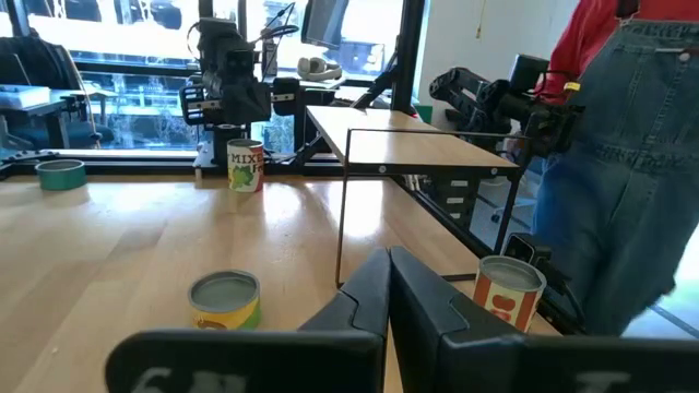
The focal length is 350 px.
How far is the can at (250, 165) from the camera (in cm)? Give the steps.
Physical size ≈ 6.3 cm
Endpoints: (227, 165), (263, 165)
Size in pixels = 263 - 227 = 36 px
Depth = focal length * physical size / size in pixels = 350 * 6.3 / 36 = 61.2 cm
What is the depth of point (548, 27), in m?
2.645
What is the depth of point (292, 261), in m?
0.446
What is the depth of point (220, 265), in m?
0.423
